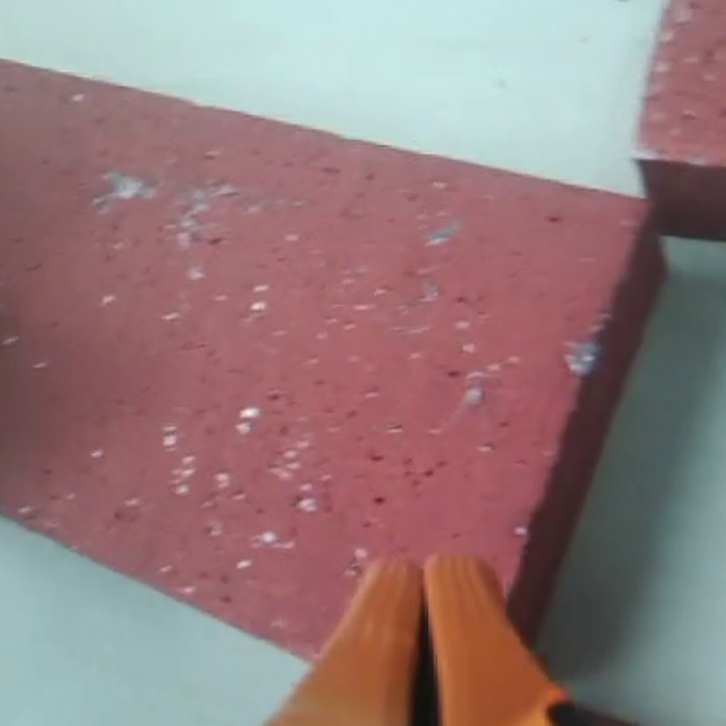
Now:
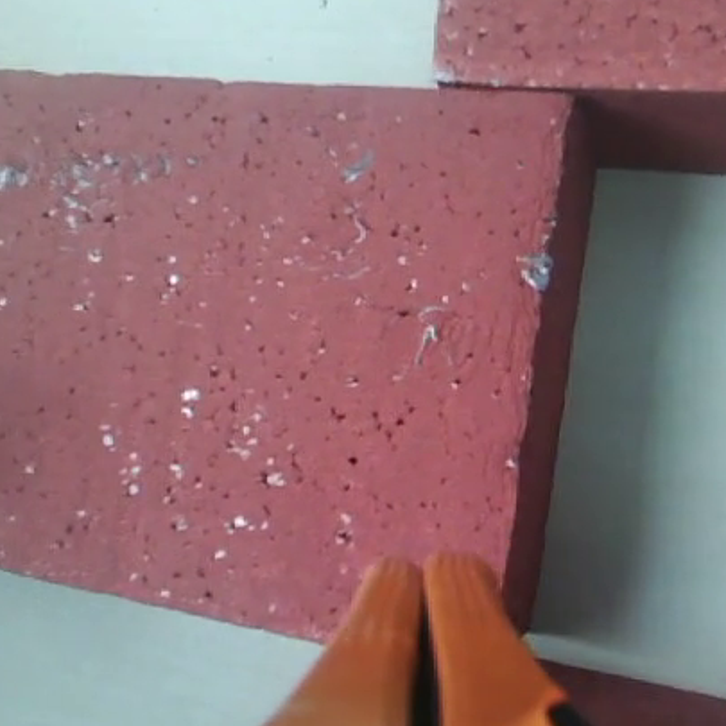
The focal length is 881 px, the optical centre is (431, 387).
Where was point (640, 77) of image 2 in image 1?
out of view
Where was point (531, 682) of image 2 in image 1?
on the gripper
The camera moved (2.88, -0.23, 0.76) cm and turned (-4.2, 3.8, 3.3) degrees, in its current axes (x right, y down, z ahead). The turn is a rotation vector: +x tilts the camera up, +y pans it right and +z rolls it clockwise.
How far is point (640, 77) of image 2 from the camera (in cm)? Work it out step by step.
Same point in image 1: out of view, so can't triangulate
Estimated depth ≈ 17.5 cm
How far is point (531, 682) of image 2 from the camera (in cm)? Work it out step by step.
Same point in image 1: it moves with the camera, so can't triangulate
Estimated depth ≈ 8.5 cm
